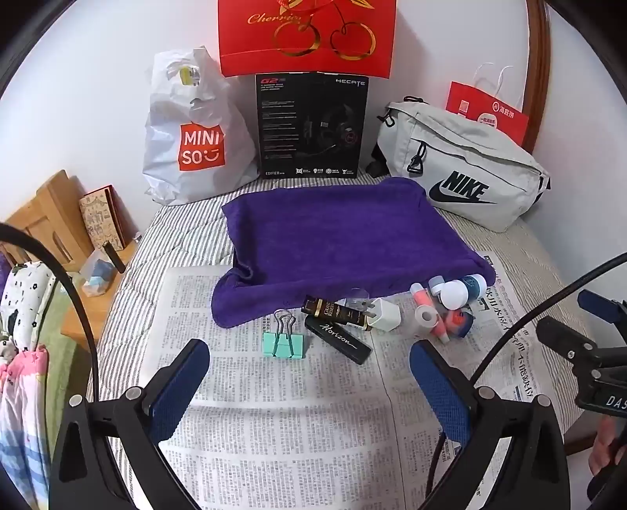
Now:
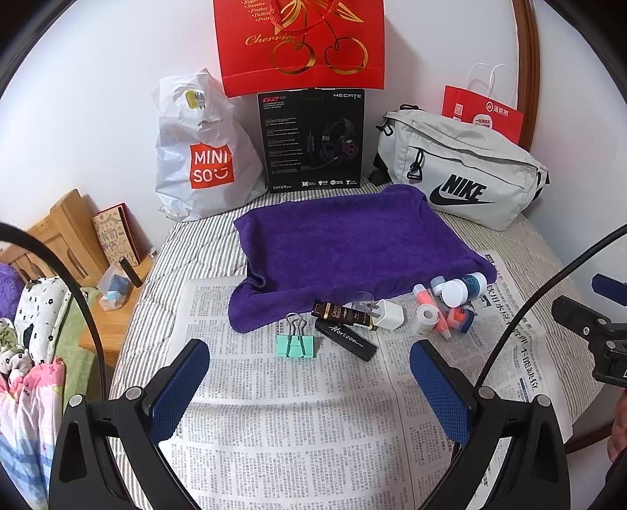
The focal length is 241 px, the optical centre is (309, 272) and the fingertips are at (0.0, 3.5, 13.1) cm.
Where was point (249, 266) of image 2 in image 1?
[236, 255]
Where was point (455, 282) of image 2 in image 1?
[455, 283]
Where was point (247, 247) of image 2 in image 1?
[235, 235]
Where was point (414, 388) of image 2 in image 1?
[409, 394]
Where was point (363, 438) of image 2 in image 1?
[354, 447]
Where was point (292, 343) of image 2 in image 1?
[280, 342]
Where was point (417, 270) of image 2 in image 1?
[416, 268]
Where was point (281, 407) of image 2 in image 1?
[267, 411]
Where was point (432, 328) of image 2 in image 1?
[429, 331]
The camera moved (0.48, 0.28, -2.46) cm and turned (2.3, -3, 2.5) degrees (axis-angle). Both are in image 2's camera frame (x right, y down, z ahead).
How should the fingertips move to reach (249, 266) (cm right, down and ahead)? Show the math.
Same point in image 1: (236, 255)
Lens distortion: small
Without the rotation = (236, 255) rotated by (-2.3, 3, -2.5) degrees = (249, 268)
Shift in y = 268 - 266 = 2 px, too small to triangulate
Estimated depth ≈ 32.2 cm
Right of the camera ≈ -8.2 cm
Down from the camera ≈ -0.8 cm
From the fingertips = (right, down, depth) - fingertips = (-8.2, -0.8, 32.2) - (0.0, 3.5, 13.1) = (-8.2, -4.3, 19.1) cm
Between the fingers? no
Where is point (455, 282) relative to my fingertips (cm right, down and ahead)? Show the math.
Same point in image 1: (455, 283)
Lens distortion: significant, but it mostly cancels in the depth
Without the rotation = (455, 283) rotated by (-2.3, 3, -2.5) degrees = (474, 286)
Shift in x = 474 - 455 = 19 px
Pixels from centre = 474 - 309 = 165 px
Depth = (focal length · move right - pixels from centre · move ahead) / shift = (241 · 0.48 - 165 · (-2.46)) / 19 = (115.68 - (-405.9)) / 19 = 521.58 / 19 = 27.5 cm
Right of the camera ≈ 19.1 cm
Down from the camera ≈ 1.3 cm
From the fingertips = (right, down, depth) - fingertips = (19.1, 1.3, 27.5) - (0.0, 3.5, 13.1) = (19.1, -2.2, 14.4) cm
Between the fingers? no
